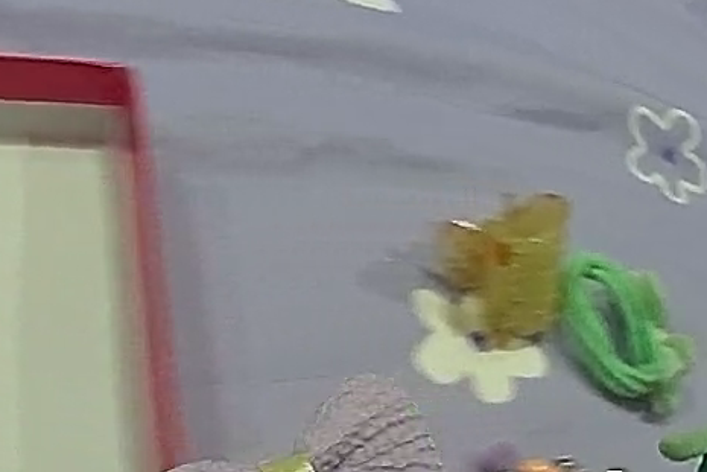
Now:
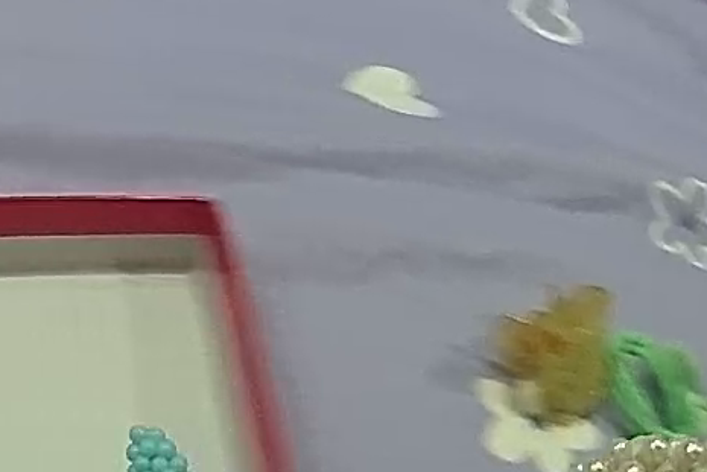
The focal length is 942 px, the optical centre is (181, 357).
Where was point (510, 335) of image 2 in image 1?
[455, 243]
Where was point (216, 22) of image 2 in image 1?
out of view
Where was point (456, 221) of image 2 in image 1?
[408, 121]
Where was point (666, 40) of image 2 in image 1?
out of view
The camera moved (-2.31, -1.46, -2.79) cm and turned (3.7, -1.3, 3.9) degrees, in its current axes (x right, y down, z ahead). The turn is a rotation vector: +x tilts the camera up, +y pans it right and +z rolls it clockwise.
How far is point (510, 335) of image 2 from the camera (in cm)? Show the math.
In image 1: (455, 243)
Lens distortion: too large to triangulate
Depth by eye ≈ 29.7 cm
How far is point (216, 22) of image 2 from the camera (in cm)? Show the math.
In image 1: out of view, so can't triangulate
Depth by eye ≈ 36.6 cm
